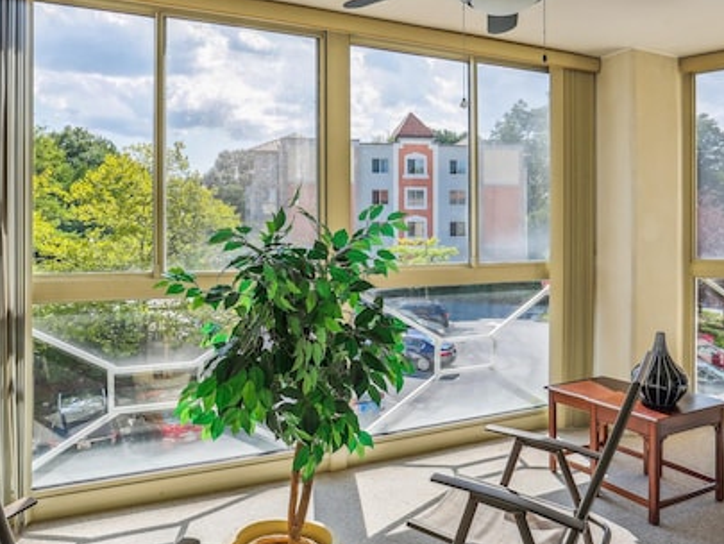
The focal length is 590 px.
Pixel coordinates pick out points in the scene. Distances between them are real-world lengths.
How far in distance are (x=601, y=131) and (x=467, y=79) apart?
1.20 metres

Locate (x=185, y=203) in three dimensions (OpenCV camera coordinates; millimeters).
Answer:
(-978, -382, 3196)

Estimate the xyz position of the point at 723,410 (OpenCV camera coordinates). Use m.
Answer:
(1.92, 0.73, 3.32)

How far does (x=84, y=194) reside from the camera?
296cm

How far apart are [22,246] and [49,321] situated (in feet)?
1.37

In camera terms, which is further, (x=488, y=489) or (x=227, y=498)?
(x=227, y=498)

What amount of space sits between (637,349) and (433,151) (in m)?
2.11

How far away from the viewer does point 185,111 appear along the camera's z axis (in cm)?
318

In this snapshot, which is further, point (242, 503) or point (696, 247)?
point (696, 247)

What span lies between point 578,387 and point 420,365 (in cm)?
96

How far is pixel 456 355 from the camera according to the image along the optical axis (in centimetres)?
412

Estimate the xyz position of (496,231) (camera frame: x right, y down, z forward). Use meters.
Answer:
(0.94, -0.29, 4.23)

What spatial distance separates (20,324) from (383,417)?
7.17 ft

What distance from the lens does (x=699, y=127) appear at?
4579 mm

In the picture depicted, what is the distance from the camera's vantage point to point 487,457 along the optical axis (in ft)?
12.7

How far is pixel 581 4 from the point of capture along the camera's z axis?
11.1 ft

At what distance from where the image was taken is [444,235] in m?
4.01

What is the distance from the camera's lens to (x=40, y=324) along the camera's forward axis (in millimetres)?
2916

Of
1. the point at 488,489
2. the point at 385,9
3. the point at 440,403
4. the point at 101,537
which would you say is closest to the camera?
the point at 488,489

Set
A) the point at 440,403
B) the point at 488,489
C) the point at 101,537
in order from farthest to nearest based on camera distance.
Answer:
1. the point at 440,403
2. the point at 101,537
3. the point at 488,489

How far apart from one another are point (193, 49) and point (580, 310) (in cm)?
326

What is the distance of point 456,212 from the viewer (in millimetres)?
4066

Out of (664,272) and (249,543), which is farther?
(664,272)
